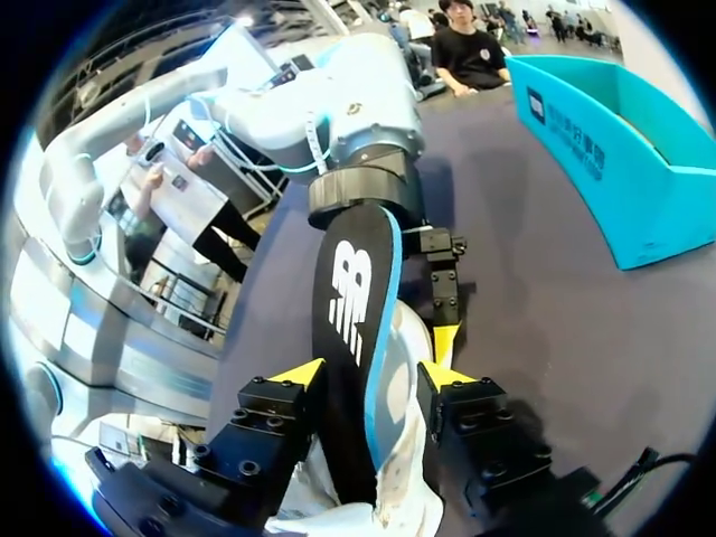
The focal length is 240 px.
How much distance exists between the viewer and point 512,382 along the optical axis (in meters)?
0.165

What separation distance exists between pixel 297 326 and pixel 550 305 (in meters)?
0.319

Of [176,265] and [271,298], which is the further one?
[176,265]

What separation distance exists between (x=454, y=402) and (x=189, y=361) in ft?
2.635

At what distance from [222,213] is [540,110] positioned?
4.771ft

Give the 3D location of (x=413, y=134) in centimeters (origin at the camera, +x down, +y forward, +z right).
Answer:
(-12.7, 18.5, 3.6)

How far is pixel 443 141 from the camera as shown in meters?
0.392

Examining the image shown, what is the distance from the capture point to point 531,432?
0.131 metres

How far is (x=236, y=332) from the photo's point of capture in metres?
0.395

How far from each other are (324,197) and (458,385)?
0.127 metres

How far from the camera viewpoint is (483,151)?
1.071ft

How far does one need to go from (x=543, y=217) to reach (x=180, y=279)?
2.873m

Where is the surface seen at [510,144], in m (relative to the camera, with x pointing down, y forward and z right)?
(-0.221, 0.306, 0.232)

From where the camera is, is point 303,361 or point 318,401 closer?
point 318,401

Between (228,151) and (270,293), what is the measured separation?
8.279 feet

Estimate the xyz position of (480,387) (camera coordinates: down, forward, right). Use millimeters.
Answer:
(45, 80, 43)

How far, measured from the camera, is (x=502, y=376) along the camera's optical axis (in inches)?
6.79

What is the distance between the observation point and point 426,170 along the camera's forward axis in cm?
36.6

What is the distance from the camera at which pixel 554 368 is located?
0.491 ft

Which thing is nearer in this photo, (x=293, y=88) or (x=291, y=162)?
(x=293, y=88)

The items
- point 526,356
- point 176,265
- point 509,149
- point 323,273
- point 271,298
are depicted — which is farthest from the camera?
point 176,265

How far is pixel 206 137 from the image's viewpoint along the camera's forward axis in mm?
1553

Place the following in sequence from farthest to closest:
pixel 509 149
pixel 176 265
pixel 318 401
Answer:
pixel 176 265 > pixel 509 149 > pixel 318 401
